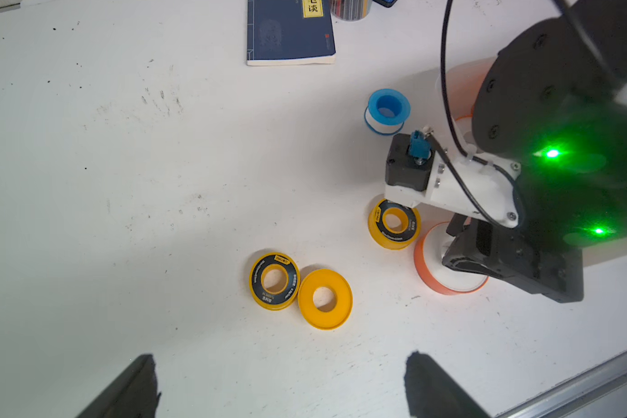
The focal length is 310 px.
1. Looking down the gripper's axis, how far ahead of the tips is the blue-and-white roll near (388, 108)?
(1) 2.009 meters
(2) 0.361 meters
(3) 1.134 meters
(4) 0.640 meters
(2) 0.361 meters
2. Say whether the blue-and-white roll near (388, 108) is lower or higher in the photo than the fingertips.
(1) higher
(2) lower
(1) higher
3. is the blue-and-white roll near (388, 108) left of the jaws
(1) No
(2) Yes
(1) No
